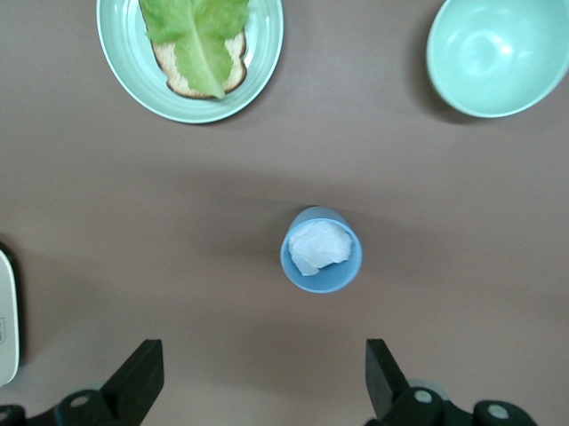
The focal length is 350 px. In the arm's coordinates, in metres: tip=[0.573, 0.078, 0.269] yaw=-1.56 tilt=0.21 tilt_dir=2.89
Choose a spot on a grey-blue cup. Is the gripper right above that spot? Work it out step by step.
Grey-blue cup: at (322, 251)
Spot straight below the gripper: (290, 203)
Error right in the image ≈ 0.037 m
Error up in the image ≈ -0.039 m
Image right, in the arm's axes = (cos(yaw), sin(yaw)) = (cos(-1.56), sin(-1.56)) = (0.011, -1.000)
Image up, in the arm's axes = (-sin(yaw), cos(yaw)) = (1.000, 0.011)
Move = error right × image right + error up × image up = 0.037 × (0.011, -1.000) + (-0.039) × (1.000, 0.011) = (-0.039, -0.037) m
Target = tip + move = (0.573, 0.078) + (-0.039, -0.037) = (0.534, 0.041) m
Distance to move = √((-0.039)² + (-0.037)²) = 0.054 m
Lined up (within 0.02 m)? 0.054 ≥ 0.02, so no
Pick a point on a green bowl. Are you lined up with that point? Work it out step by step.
Green bowl: at (498, 53)
Spot straight below the gripper: (290, 203)
Error right in the image ≈ 0.223 m
Error up in the image ≈ 0.167 m
Image right, in the arm's axes = (cos(yaw), sin(yaw)) = (cos(-1.56), sin(-1.56)) = (0.011, -1.000)
Image up, in the arm's axes = (-sin(yaw), cos(yaw)) = (1.000, 0.011)
Move = error right × image right + error up × image up = 0.223 × (0.011, -1.000) + 0.167 × (1.000, 0.011) = (0.169, -0.221) m
Target = tip + move = (0.573, 0.078) + (0.169, -0.221) = (0.742, -0.143) m
Distance to move = √(0.169² + (-0.221)²) = 0.278 m
Lined up (within 0.02 m)? 0.278 ≥ 0.02, so no
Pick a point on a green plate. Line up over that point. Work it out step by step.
Green plate: at (116, 53)
Spot straight below the gripper: (290, 203)
Error right in the image ≈ -0.190 m
Error up in the image ≈ 0.175 m
Image right, in the arm's axes = (cos(yaw), sin(yaw)) = (cos(-1.56), sin(-1.56)) = (0.011, -1.000)
Image up, in the arm's axes = (-sin(yaw), cos(yaw)) = (1.000, 0.011)
Move = error right × image right + error up × image up = -0.190 × (0.011, -1.000) + 0.175 × (1.000, 0.011) = (0.173, 0.192) m
Target = tip + move = (0.573, 0.078) + (0.173, 0.192) = (0.746, 0.270) m
Distance to move = √(0.173² + 0.192²) = 0.258 m
Already lined up (within 0.02 m)? 0.258 ≥ 0.02, so no
